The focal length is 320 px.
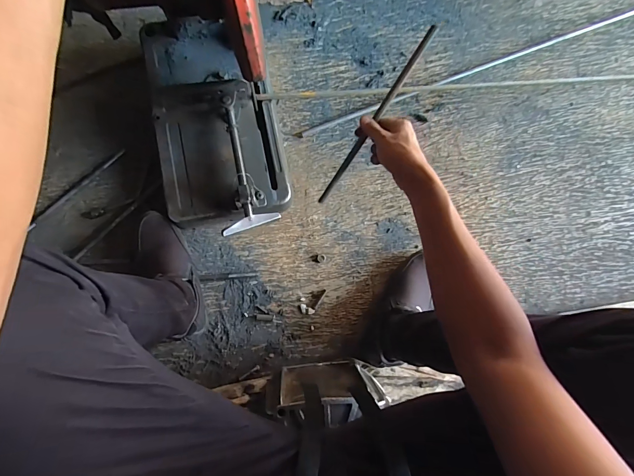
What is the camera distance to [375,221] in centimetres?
74.6

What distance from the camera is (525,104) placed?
2.653 ft

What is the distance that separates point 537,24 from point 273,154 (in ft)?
2.622

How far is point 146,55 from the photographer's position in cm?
67.4

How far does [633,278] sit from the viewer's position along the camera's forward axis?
0.779 metres

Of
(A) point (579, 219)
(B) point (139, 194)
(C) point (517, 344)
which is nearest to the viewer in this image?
(C) point (517, 344)

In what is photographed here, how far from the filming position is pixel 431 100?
79.7 cm

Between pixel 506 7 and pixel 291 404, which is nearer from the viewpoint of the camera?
pixel 291 404

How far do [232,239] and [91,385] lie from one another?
1.622ft

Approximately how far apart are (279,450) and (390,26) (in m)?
0.929

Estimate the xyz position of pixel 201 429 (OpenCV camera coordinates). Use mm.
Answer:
(-106, 176, 294)

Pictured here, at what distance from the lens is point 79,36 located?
701mm

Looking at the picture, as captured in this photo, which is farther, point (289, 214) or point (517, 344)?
point (289, 214)

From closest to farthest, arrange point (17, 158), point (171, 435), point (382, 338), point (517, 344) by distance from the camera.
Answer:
point (17, 158) < point (171, 435) < point (517, 344) < point (382, 338)

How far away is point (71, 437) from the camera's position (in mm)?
226

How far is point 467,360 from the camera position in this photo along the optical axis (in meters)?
0.341

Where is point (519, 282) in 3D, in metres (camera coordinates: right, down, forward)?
(0.479, 0.106, 0.757)

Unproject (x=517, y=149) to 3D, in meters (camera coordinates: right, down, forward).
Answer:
(0.500, -0.220, 0.797)

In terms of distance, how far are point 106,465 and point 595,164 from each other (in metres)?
1.085

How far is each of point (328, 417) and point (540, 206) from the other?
0.695m

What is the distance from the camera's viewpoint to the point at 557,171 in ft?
2.595

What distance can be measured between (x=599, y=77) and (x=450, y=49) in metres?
0.389

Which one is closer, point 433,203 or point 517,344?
point 517,344
